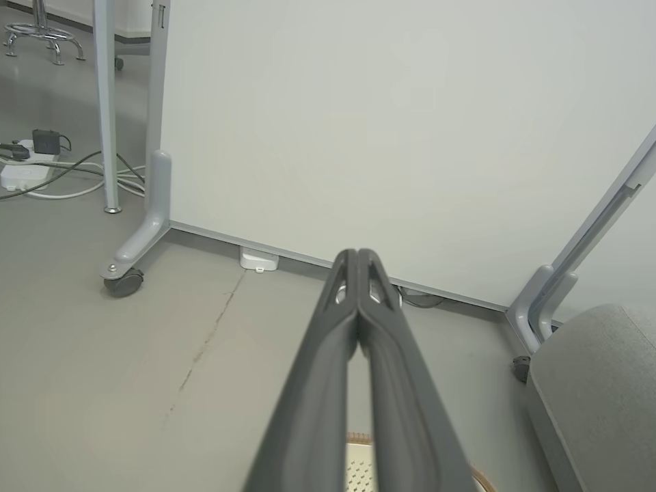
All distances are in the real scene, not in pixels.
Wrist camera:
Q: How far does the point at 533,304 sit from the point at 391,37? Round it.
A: around 77cm
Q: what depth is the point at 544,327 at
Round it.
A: around 87cm
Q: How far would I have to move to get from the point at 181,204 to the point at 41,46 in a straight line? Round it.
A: around 214cm
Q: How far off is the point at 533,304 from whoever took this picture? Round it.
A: around 88cm
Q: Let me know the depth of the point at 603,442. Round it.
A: around 45cm
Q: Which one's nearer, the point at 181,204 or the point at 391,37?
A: the point at 391,37
